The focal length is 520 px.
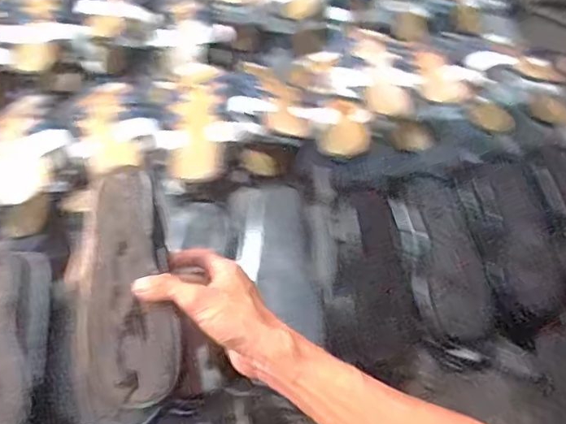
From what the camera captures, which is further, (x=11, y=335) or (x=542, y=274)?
(x=542, y=274)

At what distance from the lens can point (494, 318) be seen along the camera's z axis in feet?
2.162

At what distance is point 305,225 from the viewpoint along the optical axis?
69.5 centimetres

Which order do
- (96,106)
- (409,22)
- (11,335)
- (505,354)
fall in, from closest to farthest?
(11,335), (505,354), (96,106), (409,22)

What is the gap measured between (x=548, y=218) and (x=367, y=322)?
0.996 ft

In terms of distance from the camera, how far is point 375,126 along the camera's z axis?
0.746 meters

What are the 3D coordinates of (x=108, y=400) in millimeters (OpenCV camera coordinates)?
(-151, 164, 449)

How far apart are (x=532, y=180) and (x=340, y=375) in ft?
1.644

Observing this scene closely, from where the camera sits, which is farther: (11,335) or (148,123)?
(148,123)

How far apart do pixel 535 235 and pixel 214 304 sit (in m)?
0.474

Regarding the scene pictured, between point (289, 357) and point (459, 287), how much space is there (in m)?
0.339

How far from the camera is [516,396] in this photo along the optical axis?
0.632 metres

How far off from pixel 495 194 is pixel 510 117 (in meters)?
0.159

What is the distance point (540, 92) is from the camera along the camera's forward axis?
2.692 ft

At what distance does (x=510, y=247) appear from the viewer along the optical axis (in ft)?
2.248

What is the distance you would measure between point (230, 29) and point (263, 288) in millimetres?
443

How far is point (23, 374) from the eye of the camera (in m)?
0.559

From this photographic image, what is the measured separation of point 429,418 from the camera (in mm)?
377

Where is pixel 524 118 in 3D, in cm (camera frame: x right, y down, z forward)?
(38.2, -14.9, 82.1)

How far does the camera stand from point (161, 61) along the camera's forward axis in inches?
34.12

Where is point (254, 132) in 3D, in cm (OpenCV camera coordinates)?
(-3.8, -10.9, 71.6)

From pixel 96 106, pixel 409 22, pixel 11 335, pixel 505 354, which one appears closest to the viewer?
pixel 11 335

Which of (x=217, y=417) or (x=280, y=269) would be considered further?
(x=280, y=269)
